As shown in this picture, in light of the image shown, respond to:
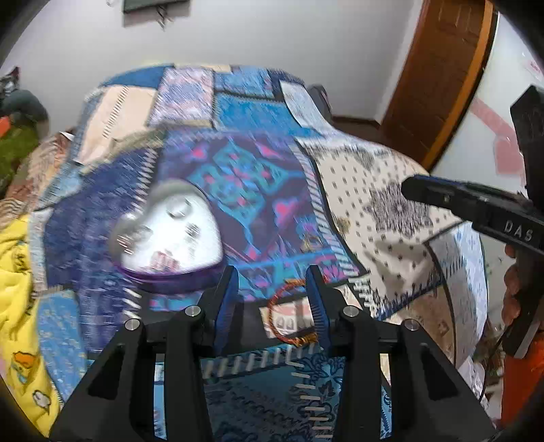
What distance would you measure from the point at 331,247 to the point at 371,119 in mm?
2279

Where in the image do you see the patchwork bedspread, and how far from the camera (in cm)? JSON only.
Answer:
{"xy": [374, 190], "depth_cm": 28.8}

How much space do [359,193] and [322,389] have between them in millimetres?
249

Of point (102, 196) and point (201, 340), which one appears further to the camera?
point (102, 196)

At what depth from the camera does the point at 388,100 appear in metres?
1.655

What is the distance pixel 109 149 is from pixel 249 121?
0.343 metres

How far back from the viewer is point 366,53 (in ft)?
4.049

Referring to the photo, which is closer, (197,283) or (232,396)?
(232,396)

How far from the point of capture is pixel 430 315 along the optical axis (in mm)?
163

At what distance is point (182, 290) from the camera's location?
14.8 cm

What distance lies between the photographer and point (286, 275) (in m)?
0.185

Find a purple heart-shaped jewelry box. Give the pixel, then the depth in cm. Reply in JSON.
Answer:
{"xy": [167, 235], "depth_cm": 15.5}

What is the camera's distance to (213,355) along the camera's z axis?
6.5 centimetres

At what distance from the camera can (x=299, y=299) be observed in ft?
0.559

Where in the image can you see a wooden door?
(442, 68)

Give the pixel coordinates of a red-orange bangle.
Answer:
[271, 303]

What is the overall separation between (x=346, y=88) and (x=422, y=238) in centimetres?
183.7

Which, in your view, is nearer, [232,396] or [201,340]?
[201,340]

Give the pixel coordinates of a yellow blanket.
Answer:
(17, 289)

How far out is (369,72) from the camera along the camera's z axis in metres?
1.413

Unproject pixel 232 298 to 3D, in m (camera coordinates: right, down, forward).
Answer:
(-0.021, 0.042, 0.103)

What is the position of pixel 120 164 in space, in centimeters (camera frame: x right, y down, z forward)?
(-20.0, -7.1, 21.3)
